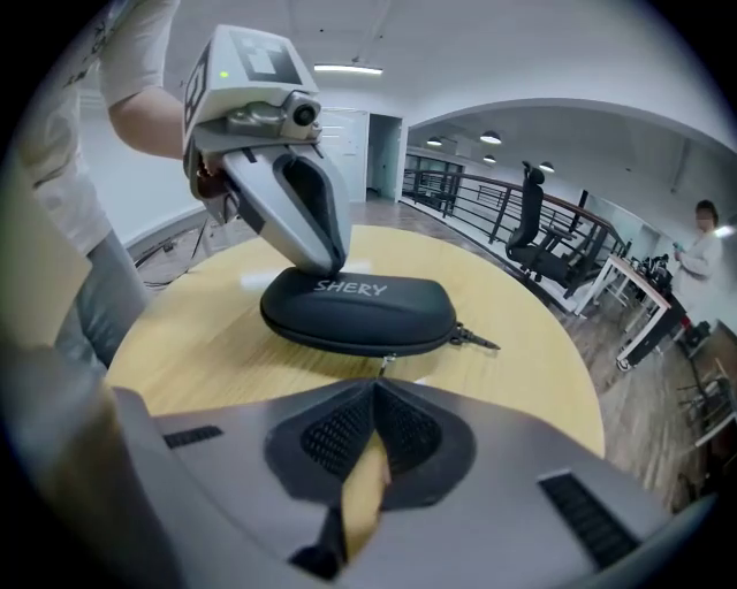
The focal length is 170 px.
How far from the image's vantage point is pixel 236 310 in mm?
172

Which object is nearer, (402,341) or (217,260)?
(402,341)

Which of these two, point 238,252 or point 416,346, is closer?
point 416,346

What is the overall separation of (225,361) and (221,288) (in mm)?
127

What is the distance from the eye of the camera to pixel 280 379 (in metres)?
0.122

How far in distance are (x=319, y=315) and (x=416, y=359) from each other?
9.5 cm

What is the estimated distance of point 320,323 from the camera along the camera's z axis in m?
0.108

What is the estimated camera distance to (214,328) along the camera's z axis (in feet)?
0.485

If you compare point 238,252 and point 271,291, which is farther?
point 238,252

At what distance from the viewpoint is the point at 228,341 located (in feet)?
0.460

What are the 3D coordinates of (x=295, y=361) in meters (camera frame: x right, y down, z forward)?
(-0.067, 0.061, 0.136)

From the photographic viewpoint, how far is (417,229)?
8.980ft

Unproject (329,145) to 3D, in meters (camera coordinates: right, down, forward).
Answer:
(-1.003, -3.360, 3.268)

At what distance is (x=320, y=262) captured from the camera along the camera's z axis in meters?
0.110

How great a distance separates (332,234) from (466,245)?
2.726 metres

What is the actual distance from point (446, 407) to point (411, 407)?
0.054 feet

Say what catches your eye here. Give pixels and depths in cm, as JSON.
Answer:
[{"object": "white SHERY lettering", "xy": [351, 289], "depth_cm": 11.6}]

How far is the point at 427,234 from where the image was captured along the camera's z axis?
258.0cm
